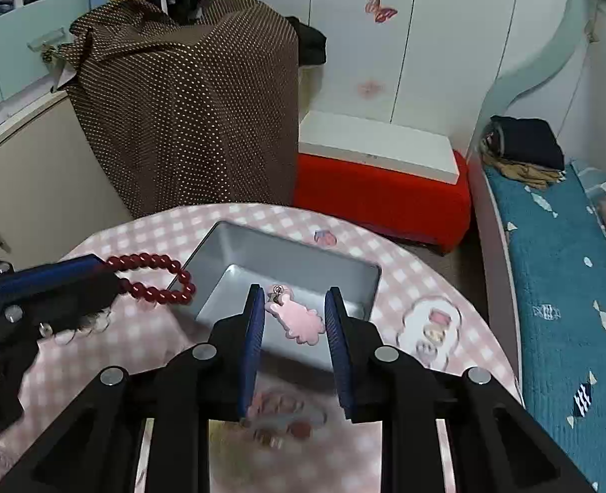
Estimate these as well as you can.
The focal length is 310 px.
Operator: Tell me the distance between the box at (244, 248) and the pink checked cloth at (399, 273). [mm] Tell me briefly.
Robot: 160 mm or so.
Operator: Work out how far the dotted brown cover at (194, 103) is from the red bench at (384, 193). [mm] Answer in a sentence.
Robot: I'd say 752 mm.
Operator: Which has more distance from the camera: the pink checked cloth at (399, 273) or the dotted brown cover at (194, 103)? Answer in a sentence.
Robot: The dotted brown cover, it's more distant.
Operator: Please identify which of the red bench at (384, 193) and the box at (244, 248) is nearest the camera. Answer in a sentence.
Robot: The box is in front.
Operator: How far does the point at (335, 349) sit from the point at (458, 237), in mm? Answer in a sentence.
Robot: It comes to 1213 mm.
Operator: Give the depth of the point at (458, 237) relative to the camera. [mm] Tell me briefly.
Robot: 1140 mm from the camera.
